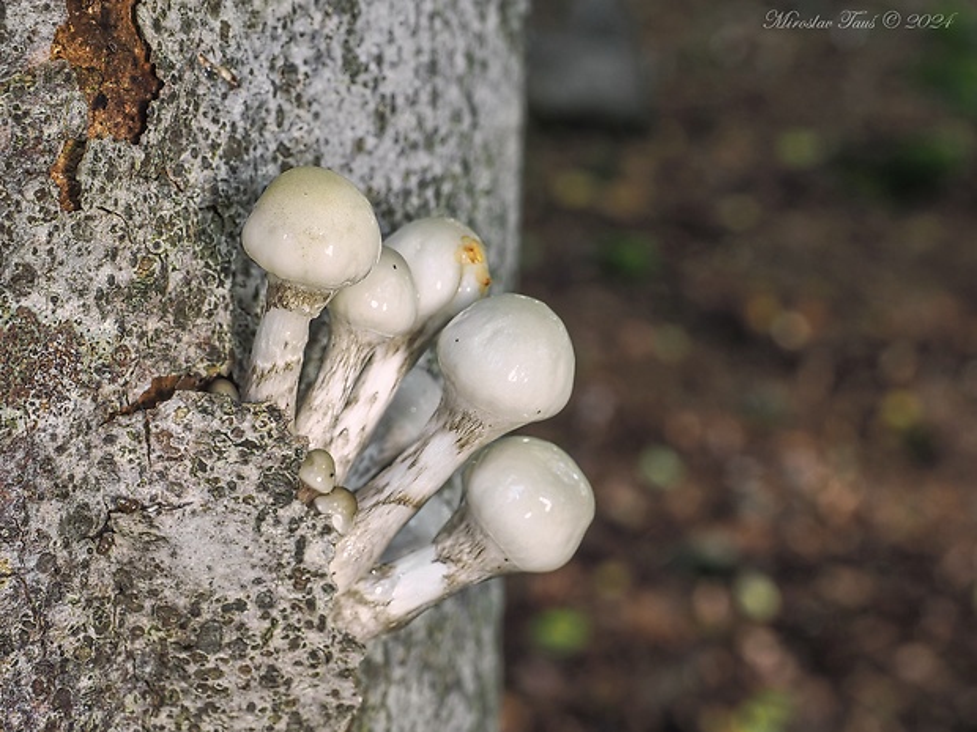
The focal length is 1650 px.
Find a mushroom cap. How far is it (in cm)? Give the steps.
Location: (312, 230)
Edges: (251, 213), (378, 249)
Size in the image = sqrt((378 - 251)**2 + (249 - 213)**2) = 132 px
Real size ~ 2.3 cm
Depth = focal length * real size / size in the image = 1650 * 2.3 / 132 = 28.7 cm
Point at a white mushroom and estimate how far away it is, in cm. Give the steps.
Location: (471, 411)
Edges: (336, 581), (550, 310)
Size in the image = sqrt((550 - 336)**2 + (581 - 310)**2) = 345 px
Real size ~ 6.3 cm
Depth = focal length * real size / size in the image = 1650 * 6.3 / 345 = 30.1 cm
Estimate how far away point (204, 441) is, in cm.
29.3
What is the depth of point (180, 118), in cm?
29.3
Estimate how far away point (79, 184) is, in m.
0.281
